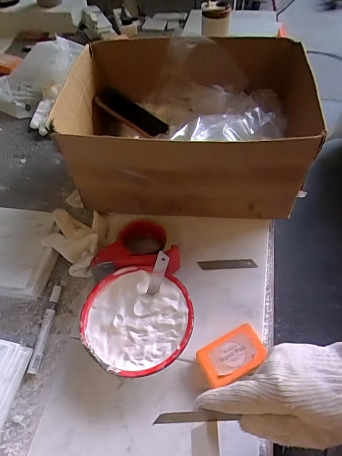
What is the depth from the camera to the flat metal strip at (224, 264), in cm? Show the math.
Edges: (198, 265), (255, 263)
True span parallel to the image plane ≈ 10.1 cm
Span in pixels = √((255 − 198)² + (265 − 263)²) = 57 px
Focal length ≈ 320 px
Distance = focal length × true span ÷ span in pixels = 320 × 10.1 ÷ 57 = 56.7 cm
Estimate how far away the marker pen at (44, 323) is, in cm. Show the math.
Edges: (59, 282), (31, 374)
True span parallel to the image plane ≈ 16.0 cm
Span in pixels = √((59 − 31)² + (374 − 282)²) = 96 px
Distance = focal length × true span ÷ span in pixels = 320 × 16.0 ÷ 96 = 53.3 cm
